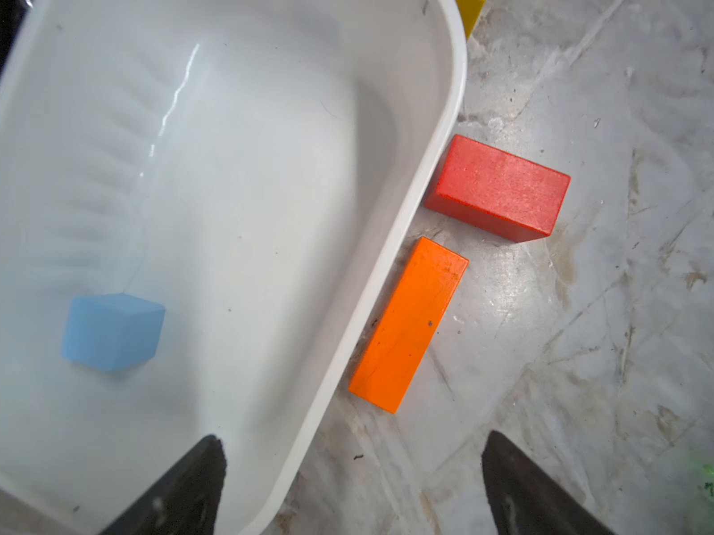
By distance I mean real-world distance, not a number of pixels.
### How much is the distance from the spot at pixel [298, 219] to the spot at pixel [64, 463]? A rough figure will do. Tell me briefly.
Somewhere around 15 centimeters.

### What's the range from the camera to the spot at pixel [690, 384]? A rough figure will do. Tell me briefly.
Estimated at 17 centimeters.

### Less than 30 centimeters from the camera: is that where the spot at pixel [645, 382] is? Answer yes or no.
Yes

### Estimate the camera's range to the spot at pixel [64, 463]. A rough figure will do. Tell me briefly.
Roughly 13 centimeters from the viewpoint.

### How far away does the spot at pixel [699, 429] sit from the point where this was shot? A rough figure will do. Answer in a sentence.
The camera is 17 centimeters from the spot at pixel [699, 429].

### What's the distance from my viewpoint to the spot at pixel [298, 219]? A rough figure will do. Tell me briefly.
Estimated at 18 centimeters.

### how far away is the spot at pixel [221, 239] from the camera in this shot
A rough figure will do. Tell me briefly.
Close to 18 centimeters.

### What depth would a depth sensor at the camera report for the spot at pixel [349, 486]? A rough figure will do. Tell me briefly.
Roughly 17 centimeters from the viewpoint.

